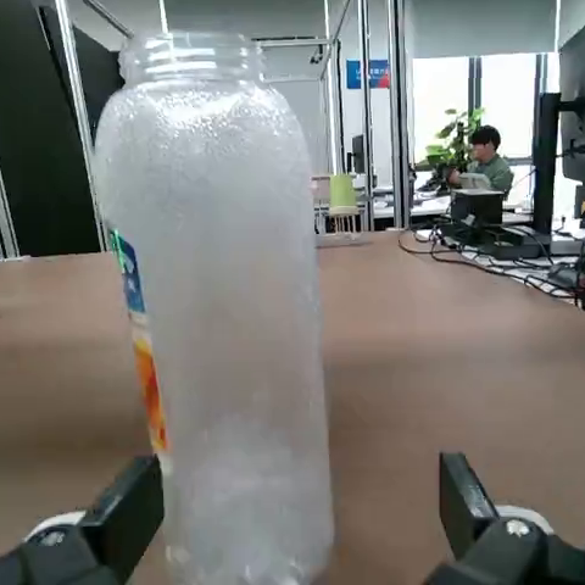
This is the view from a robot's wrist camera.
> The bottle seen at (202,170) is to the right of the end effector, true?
No.
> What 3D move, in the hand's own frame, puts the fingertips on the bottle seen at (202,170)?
3.5 cm left, then 9.6 cm up, then 1.6 cm forward.
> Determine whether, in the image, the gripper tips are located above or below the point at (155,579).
Above.
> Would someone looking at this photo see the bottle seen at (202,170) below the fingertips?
No.
